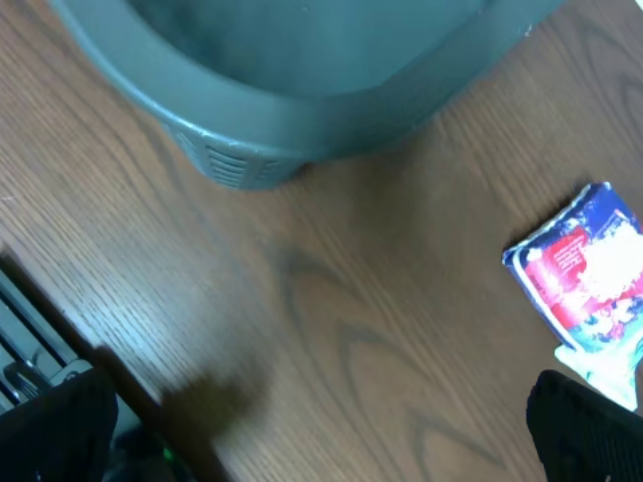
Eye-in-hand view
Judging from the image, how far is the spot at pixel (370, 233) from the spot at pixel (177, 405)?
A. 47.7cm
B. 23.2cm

B.

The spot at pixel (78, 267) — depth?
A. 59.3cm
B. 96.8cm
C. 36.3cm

C.

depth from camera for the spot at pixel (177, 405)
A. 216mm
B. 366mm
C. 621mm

B.

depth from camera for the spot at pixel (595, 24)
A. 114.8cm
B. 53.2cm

B.

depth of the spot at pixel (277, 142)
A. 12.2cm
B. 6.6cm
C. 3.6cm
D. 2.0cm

A.

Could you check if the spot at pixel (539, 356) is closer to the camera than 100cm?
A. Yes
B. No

A.

